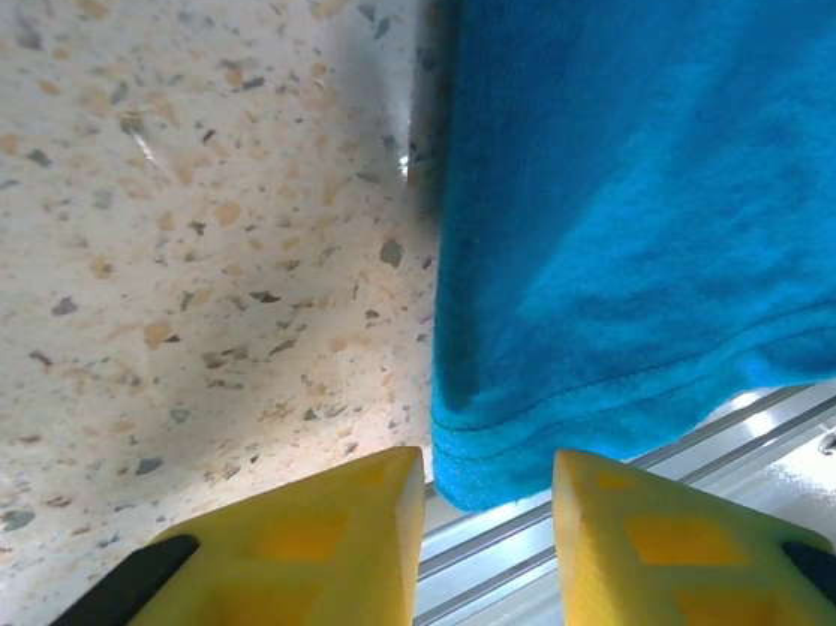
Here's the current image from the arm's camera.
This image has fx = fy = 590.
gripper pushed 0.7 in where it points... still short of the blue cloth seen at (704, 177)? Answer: Yes.
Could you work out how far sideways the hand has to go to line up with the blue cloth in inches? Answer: 1.5 to the right
